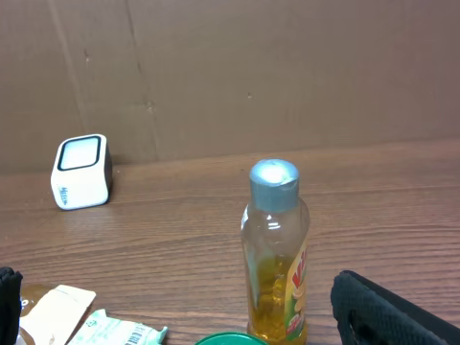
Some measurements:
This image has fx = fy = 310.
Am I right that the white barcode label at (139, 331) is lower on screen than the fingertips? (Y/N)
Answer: Y.
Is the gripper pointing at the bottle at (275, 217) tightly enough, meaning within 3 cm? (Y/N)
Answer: N.
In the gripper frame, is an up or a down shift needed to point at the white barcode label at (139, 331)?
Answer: Down.
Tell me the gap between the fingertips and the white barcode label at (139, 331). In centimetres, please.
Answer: 20.8 cm.
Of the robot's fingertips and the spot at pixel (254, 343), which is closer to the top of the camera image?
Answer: The robot's fingertips.
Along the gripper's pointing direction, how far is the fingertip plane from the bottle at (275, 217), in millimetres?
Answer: 96 mm.
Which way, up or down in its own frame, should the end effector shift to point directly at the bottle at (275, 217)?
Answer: Down.
